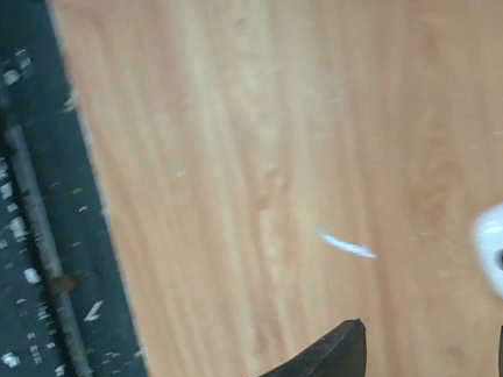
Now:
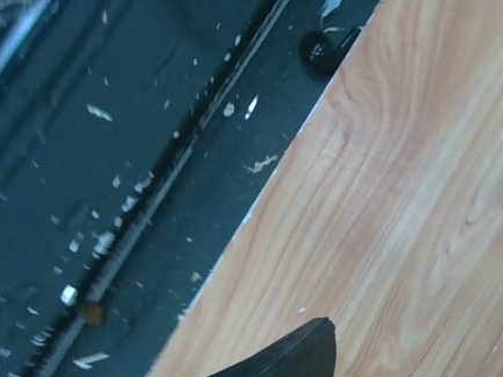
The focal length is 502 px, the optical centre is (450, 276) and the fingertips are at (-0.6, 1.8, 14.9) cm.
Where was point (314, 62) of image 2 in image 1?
out of view
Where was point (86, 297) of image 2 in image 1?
[50, 275]
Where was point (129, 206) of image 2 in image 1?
[8, 192]
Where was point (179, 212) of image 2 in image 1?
[55, 177]
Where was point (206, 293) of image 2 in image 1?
[117, 222]
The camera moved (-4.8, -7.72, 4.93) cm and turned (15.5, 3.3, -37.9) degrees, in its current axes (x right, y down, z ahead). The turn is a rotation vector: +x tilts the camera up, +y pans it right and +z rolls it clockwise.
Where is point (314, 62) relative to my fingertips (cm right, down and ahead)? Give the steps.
Match in image 1: out of view, so can't triangulate
Depth ≈ 22.3 cm
Right of the camera = (x − centre x) × depth / focal length = (314 − 450) × 22.3 / 502 = -6.0 cm
Down from the camera = (y − centre y) × depth / focal length = (62 − 276) × 22.3 / 502 = -9.5 cm
From the fingertips = (right, down, depth) − fingertips = (-6.0, -9.5, 22.3) − (-0.6, 1.8, 14.9) = (-5.4, -11.3, 7.4) cm
Would the fingertips close on that exact spot? no
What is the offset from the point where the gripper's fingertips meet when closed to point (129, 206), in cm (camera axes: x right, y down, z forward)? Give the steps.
Match in image 1: (8, 192)
Lens distortion: small
Without the rotation = (8, 192) rotated by (-15.5, -3.3, 37.9) degrees = (95, 64)
Parallax in y = 64 − 206 = -142 px
Pixels from centre = 64 − 276 = -212 px
Depth = (focal length × move down − pixels from centre × move ahead) / parallax = (502 × (-7.72) − (-212) × 4.93) / (-142) = (-3875.44 − (-1045.16)) / (-142) = -2830.28 / (-142) = 19.9 cm
Right of the camera ≈ -12.9 cm
Down from the camera ≈ -2.8 cm
From the fingertips = (right, down, depth) − fingertips = (-12.9, -2.8, 19.9) − (-0.6, 1.8, 14.9) = (-12.3, -4.6, 5.0) cm
Would the fingertips close on that exact spot? no
